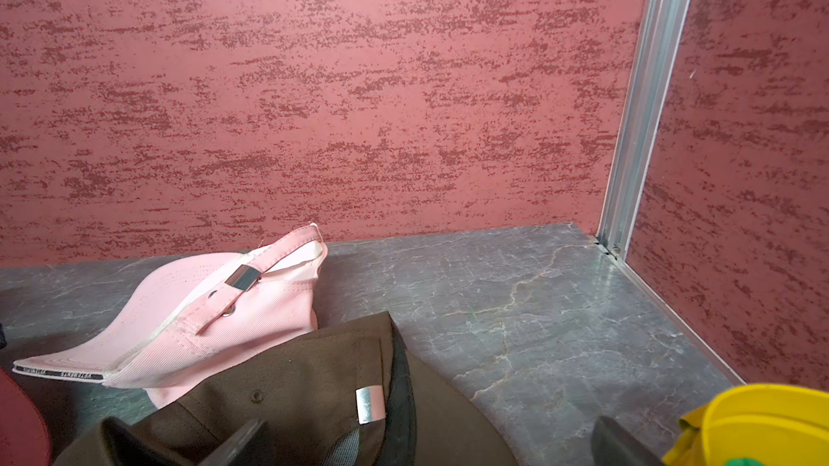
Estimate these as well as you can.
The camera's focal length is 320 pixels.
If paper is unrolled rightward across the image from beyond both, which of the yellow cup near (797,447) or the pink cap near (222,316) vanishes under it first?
the pink cap

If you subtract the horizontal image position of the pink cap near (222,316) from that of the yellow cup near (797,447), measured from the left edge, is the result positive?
yes

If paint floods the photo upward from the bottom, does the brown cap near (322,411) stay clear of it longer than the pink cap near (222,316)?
no

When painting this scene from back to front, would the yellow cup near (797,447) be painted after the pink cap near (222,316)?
yes

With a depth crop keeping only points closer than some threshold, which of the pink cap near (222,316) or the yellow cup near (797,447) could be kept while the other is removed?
the yellow cup

